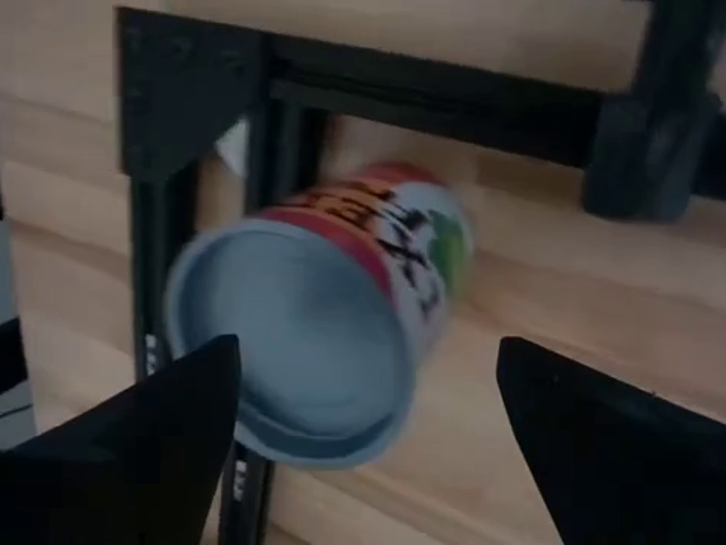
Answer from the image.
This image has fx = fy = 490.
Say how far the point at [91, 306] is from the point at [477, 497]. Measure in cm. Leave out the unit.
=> 19.7
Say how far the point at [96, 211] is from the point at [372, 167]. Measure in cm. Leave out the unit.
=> 13.8
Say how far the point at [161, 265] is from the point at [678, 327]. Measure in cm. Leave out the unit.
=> 17.5
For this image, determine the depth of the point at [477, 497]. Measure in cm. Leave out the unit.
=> 19.3
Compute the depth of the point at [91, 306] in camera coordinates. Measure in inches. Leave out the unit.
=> 9.2
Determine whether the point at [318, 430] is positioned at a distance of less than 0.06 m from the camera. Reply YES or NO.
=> NO
